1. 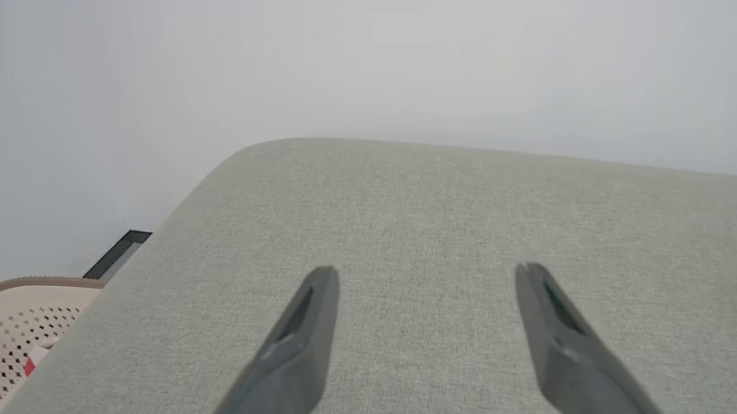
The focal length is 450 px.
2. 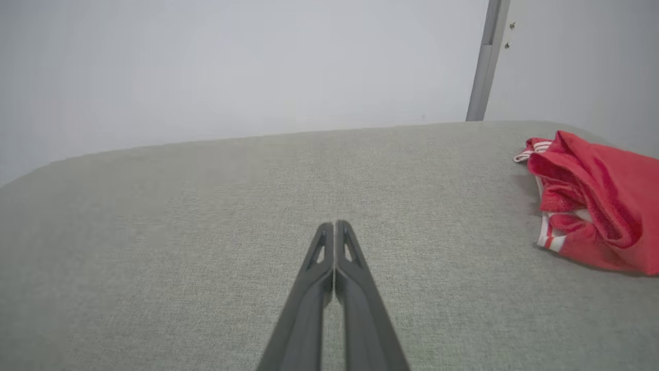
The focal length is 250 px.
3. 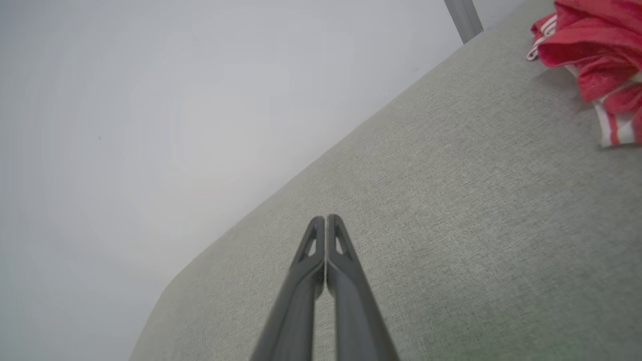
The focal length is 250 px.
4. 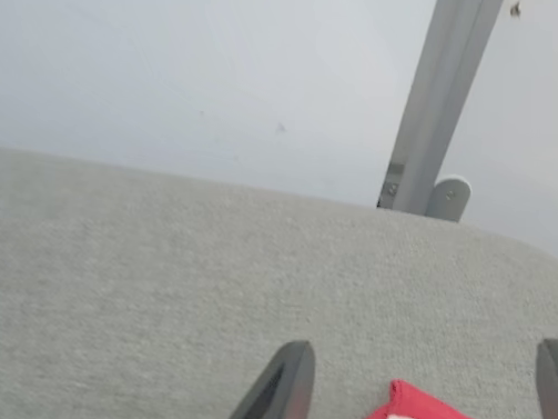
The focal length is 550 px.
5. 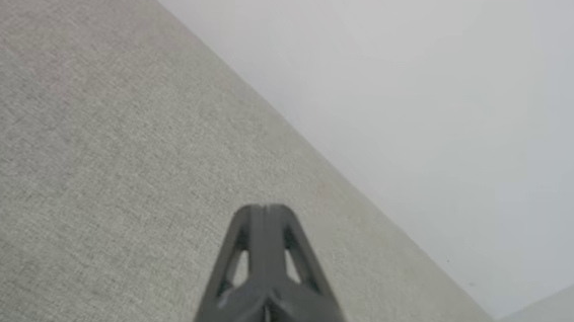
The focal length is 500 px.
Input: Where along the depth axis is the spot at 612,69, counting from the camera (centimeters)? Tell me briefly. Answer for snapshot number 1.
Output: The spot at 612,69 is at a depth of 57.4 cm.
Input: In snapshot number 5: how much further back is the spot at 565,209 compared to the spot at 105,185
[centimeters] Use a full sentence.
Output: The additional distance from the camera to the spot at 565,209, beyond the spot at 105,185, is 53.0 cm.
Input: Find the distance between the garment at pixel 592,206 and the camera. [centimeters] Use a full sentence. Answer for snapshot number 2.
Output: The distance between the lens and the garment at pixel 592,206 is 18.0 cm.
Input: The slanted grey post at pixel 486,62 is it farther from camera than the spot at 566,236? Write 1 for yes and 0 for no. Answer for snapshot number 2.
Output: 1
